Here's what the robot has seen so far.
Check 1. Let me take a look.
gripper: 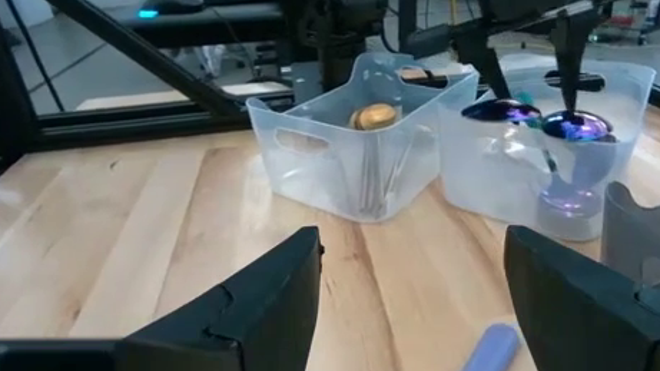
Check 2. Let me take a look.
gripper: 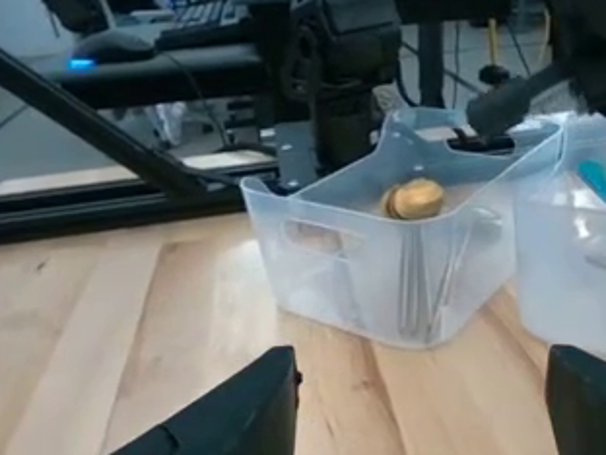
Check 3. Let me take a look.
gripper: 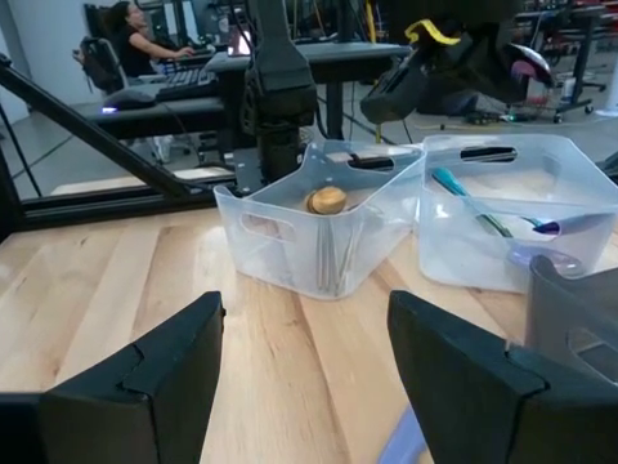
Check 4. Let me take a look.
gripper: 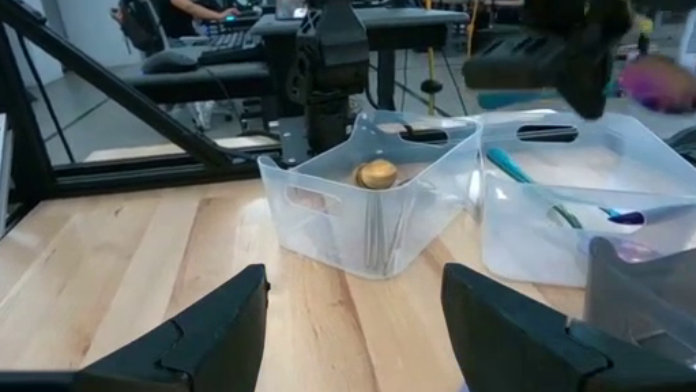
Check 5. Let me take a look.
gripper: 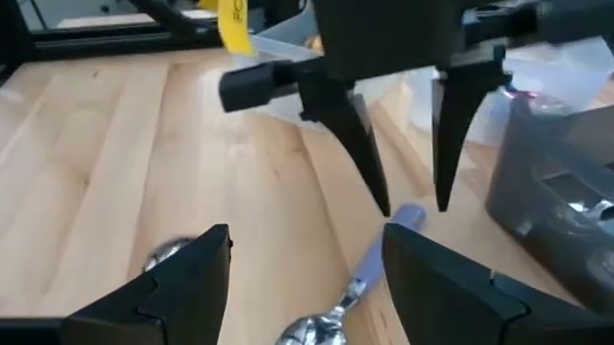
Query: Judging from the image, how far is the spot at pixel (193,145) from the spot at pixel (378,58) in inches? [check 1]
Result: 8.7 in
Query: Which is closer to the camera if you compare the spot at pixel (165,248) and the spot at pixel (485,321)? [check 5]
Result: The spot at pixel (485,321)
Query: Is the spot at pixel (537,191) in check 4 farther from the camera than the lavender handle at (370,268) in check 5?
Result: Yes
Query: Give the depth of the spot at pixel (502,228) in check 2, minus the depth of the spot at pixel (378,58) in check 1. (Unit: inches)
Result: -5.6 in
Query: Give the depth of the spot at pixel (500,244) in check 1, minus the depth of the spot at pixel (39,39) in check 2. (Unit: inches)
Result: -180.0 in
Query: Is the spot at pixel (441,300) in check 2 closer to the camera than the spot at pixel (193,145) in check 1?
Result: Yes
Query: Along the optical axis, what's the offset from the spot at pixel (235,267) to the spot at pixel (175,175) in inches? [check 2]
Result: 3.3 in
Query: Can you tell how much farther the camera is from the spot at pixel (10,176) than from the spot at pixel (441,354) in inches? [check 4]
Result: 7.9 in
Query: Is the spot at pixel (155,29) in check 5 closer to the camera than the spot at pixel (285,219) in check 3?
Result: No
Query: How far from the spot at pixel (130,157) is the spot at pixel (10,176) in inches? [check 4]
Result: 6.1 in
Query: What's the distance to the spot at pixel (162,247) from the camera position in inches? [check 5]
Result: 9.8 in
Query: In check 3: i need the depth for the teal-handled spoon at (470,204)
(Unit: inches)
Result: 12.5 in
